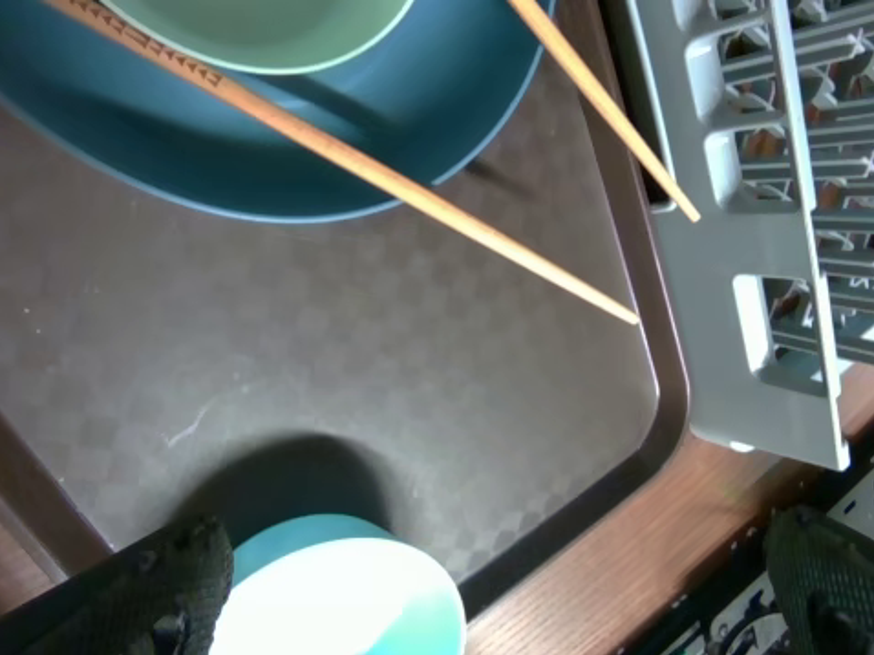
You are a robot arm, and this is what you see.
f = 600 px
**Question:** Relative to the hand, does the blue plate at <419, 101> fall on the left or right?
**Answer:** Left

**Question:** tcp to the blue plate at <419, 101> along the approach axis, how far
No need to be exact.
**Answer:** 7 in

